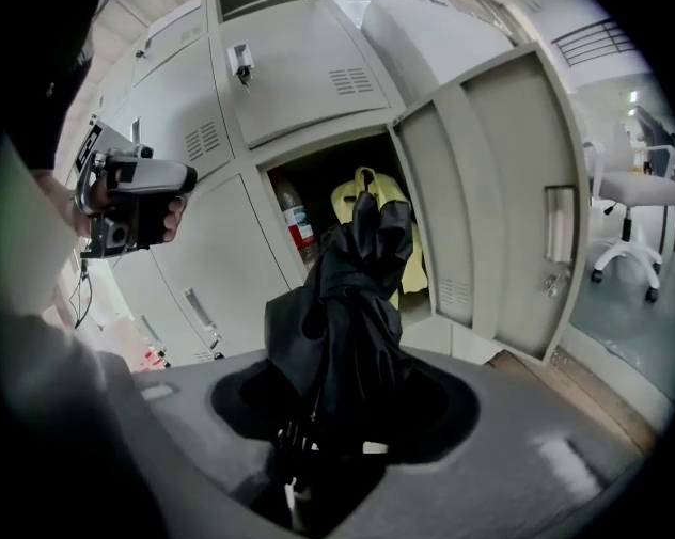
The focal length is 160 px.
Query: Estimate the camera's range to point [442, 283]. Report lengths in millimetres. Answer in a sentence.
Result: By my estimate, point [442, 283] is 296 millimeters from the camera.
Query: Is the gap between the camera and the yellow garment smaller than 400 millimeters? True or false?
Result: True.
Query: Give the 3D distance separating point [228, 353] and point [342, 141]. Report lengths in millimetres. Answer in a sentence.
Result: As the crow flies, point [228, 353] to point [342, 141] is 535 millimeters.
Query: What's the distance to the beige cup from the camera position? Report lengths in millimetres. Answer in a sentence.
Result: I don't see the beige cup anywhere in the frame.
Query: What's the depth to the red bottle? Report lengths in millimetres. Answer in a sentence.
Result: From the viewpoint of this photo, the red bottle is 338 millimeters away.
